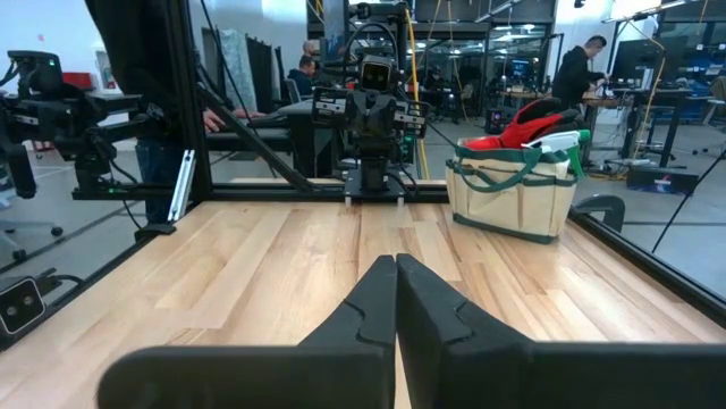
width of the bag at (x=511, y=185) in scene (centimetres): 13.5
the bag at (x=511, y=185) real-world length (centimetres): 19.5
